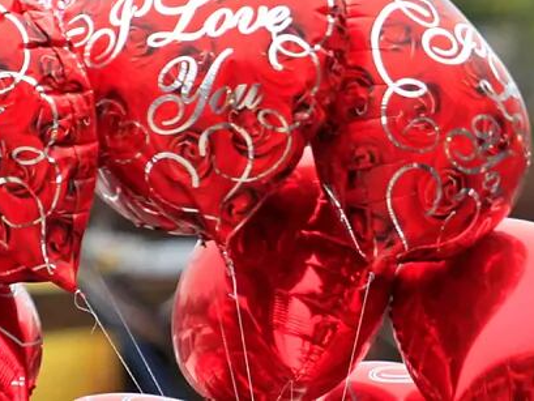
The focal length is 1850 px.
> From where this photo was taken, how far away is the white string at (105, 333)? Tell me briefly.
Close to 2.35m.
